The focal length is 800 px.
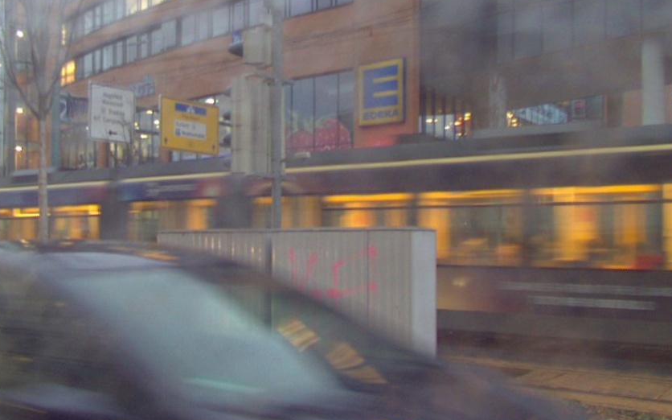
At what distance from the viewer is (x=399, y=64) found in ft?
132

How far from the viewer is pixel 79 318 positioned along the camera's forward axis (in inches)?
153

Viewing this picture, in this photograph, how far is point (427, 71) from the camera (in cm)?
4375

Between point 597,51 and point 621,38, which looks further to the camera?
point 597,51

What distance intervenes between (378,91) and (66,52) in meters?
33.4

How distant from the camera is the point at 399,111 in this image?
40.3m

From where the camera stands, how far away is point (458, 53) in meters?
42.3

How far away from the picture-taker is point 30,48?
7.66 metres

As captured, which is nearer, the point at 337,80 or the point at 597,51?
the point at 597,51

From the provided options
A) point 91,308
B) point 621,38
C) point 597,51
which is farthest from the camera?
point 597,51

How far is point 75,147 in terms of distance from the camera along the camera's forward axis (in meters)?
59.3

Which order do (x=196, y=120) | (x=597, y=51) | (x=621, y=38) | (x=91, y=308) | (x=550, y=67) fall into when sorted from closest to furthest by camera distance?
(x=91, y=308) < (x=196, y=120) < (x=621, y=38) < (x=597, y=51) < (x=550, y=67)

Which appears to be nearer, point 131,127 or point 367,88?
point 131,127

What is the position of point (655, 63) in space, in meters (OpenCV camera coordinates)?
(12.45, -5.71, 35.45)

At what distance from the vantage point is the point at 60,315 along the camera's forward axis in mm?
3847

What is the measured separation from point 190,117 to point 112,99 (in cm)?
448

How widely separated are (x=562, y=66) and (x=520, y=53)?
8.81 feet

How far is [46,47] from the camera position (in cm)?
788

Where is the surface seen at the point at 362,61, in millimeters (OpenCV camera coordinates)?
(1133, -7280, 41746)

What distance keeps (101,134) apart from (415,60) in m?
17.4

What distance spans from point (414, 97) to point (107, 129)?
1662 cm

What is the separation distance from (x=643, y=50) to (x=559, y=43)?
353 centimetres

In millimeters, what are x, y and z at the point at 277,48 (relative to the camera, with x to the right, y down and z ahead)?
(-702, -1786, 9223)
